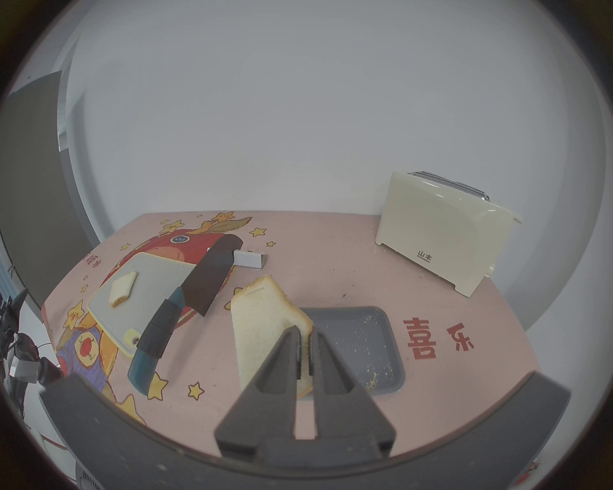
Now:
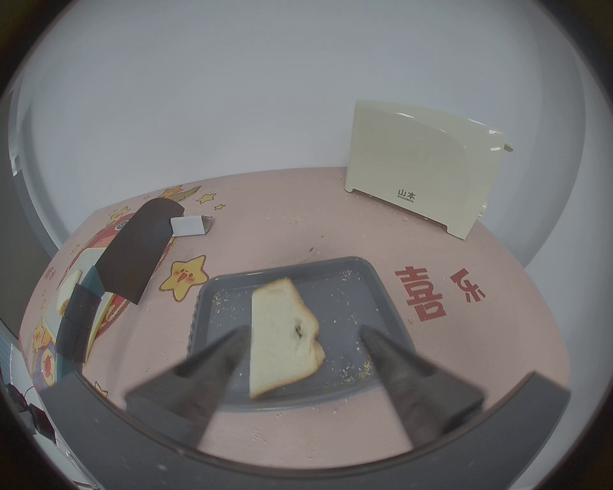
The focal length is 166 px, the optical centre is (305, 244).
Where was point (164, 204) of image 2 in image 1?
[232, 238]
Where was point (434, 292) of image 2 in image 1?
[430, 339]
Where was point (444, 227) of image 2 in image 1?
[453, 285]
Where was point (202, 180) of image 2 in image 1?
[252, 211]
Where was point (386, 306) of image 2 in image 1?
[391, 345]
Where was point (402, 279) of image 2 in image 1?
[408, 327]
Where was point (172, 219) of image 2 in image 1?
[235, 251]
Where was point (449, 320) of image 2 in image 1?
[437, 361]
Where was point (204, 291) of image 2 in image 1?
hidden
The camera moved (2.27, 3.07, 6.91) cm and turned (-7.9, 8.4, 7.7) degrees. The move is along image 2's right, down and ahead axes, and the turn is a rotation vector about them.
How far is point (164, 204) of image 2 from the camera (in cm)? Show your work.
Same point in image 1: (232, 238)
Lens distortion: too large to triangulate
Depth: about 18.5 cm
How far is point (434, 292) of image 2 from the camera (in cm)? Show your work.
Same point in image 1: (430, 339)
Lens distortion: too large to triangulate
Depth: about 13.7 cm
